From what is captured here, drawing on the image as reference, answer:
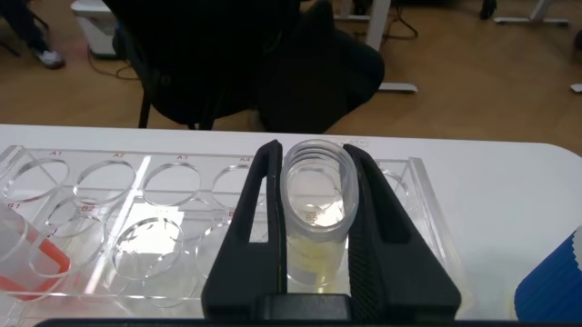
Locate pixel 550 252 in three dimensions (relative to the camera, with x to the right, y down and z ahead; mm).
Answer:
(189, 62, 211)

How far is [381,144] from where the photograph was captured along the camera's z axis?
281 millimetres

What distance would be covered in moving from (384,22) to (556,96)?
1.09 m

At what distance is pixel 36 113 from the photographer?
1.42 m

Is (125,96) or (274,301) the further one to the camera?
(125,96)

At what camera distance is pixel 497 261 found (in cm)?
20.6

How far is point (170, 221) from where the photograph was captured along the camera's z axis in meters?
0.22

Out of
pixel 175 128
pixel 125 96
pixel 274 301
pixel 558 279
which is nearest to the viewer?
pixel 274 301

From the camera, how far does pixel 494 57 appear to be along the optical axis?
1864 mm

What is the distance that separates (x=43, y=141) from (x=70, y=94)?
62.44 inches

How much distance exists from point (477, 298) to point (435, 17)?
263.0 centimetres

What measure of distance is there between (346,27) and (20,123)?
2030mm

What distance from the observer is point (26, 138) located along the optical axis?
0.927ft

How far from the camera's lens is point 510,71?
5.761 ft

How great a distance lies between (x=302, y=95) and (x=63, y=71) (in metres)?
1.67

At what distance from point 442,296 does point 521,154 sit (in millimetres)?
277

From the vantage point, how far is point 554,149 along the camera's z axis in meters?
0.28

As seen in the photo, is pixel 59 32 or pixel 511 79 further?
pixel 59 32

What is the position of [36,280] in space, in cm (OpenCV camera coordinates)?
(-12.6, 5.7, 14.6)

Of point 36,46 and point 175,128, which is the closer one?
point 175,128

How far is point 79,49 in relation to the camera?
1.85m

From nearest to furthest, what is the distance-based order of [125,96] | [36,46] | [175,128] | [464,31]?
1. [175,128]
2. [125,96]
3. [36,46]
4. [464,31]

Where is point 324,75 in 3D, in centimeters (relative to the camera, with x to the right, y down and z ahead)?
(8.8, -22.7, 73.4)
